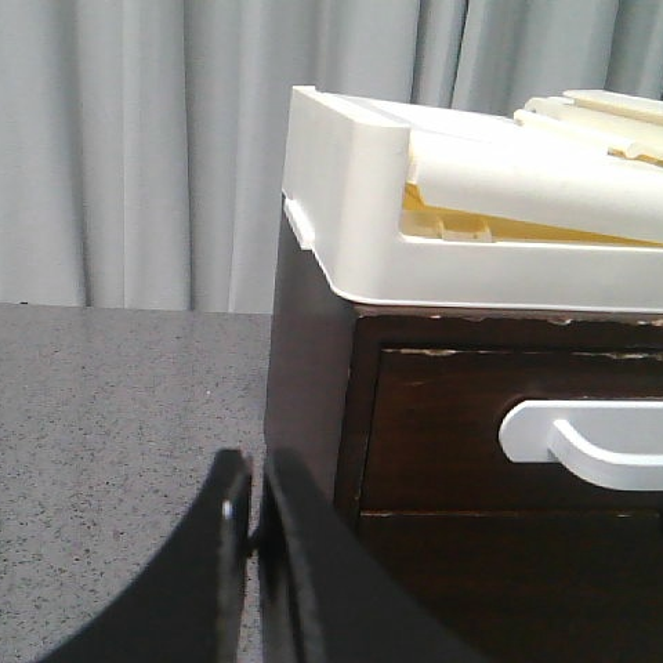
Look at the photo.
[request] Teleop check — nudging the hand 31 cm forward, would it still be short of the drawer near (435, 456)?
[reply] no
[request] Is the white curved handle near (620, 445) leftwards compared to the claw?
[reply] no
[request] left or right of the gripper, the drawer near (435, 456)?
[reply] right
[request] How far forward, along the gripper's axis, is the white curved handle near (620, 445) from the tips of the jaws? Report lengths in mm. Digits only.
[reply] 154
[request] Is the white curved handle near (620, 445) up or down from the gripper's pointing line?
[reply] down
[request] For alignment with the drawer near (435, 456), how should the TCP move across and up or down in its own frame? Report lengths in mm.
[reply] right 78 / down 93
